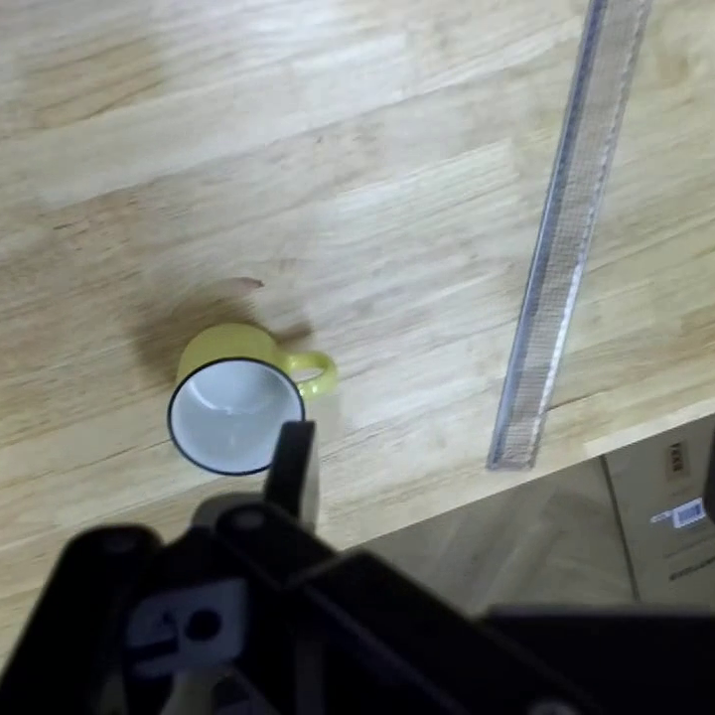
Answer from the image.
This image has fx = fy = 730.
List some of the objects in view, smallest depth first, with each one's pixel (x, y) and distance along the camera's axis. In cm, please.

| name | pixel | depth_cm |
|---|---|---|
| clear plastic ruler | [613, 32] | 54.9 |
| yellow enamel mug | [235, 389] | 58.9 |

